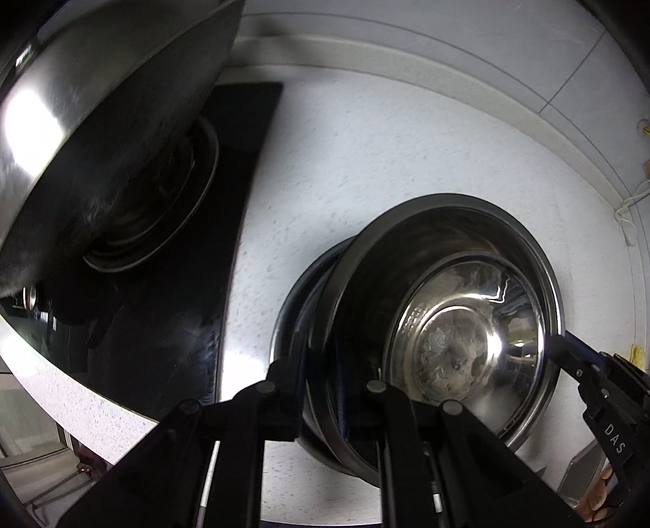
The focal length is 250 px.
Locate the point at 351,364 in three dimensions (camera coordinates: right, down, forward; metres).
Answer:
(0.011, 0.036, 0.091)

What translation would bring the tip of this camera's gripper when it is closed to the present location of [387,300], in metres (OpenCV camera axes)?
(0.037, -0.019, 0.004)

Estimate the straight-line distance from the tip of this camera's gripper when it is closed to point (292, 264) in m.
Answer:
0.079

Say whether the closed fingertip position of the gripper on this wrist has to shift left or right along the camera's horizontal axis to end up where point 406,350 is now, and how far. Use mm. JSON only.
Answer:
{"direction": "right", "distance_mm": 50}

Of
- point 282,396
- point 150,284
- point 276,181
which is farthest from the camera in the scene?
point 276,181

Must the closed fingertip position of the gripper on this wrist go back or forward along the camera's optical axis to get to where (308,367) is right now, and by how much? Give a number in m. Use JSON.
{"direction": "back", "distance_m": 0.025}

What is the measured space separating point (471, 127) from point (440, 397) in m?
0.335

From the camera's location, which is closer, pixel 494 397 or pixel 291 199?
pixel 494 397

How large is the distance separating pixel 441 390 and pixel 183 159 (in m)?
0.289

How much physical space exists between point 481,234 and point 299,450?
20.1 cm

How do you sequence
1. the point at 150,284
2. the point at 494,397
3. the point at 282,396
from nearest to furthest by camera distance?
the point at 282,396 < the point at 494,397 < the point at 150,284

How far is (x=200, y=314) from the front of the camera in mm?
175

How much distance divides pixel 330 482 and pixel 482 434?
0.170 m

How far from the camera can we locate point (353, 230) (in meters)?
0.206

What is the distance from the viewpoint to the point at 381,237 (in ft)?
0.389

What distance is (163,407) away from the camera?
154mm

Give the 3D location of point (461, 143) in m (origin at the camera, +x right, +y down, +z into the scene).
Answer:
(0.174, -0.161, 0.246)

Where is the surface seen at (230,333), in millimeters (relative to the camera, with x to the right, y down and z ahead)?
(-70, 47, 179)

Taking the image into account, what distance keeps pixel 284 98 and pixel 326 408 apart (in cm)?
30.2

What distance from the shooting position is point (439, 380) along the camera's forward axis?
0.451ft

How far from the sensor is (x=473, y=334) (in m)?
0.139

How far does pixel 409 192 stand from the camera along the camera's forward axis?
22.3cm

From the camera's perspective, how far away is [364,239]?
118 millimetres

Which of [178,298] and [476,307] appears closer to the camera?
[476,307]

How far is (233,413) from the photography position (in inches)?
2.47
